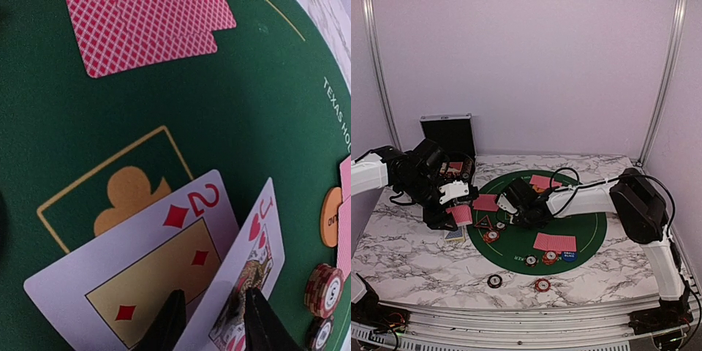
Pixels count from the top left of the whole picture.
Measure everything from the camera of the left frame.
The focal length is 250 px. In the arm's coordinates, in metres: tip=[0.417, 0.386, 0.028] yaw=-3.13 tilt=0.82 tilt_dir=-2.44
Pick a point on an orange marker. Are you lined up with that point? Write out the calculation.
Orange marker: at (330, 216)
Where the gripper would land, going straight down: (198, 293)
Error right in the picture: about 0.121 m
Error up in the picture: about 0.021 m
Picture right, in the arm's axes = (cos(yaw), sin(yaw)) = (cos(-3.13), sin(-3.13)) = (-1.000, -0.012)
Picture up, in the arm's axes = (-sin(yaw), cos(yaw)) = (0.012, -1.000)
Move = error right * picture right + error up * picture up = 0.121 * (-1.000, -0.012) + 0.021 * (0.012, -1.000) = (-0.121, -0.022) m
Goal = tip + move = (0.417, 0.386) + (-0.121, -0.022) = (0.296, 0.364) m
Length of the move = sqrt((-0.121)^2 + (-0.022)^2) = 0.123 m
Lined up (within 0.02 m)? 0.123 >= 0.02, so no
